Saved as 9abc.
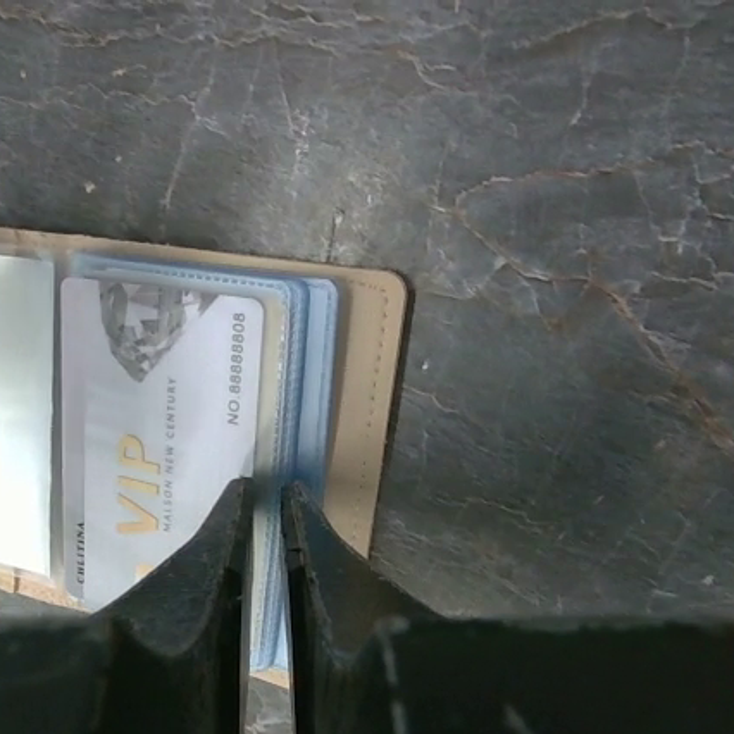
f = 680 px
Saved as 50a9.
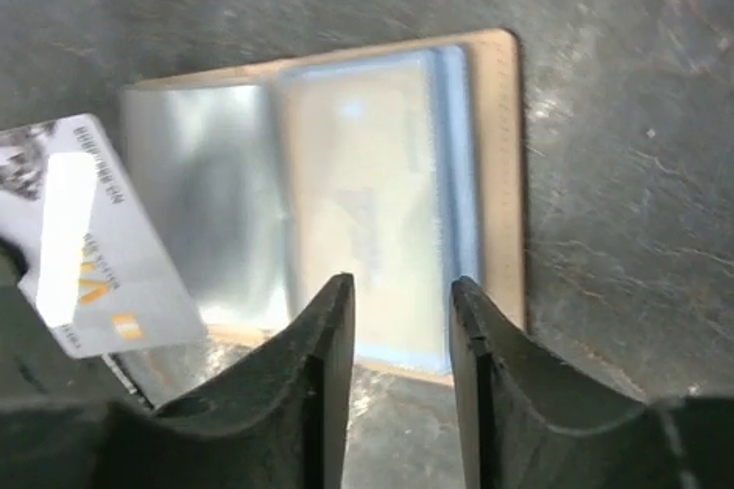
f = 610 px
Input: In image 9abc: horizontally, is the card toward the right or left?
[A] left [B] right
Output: [A] left
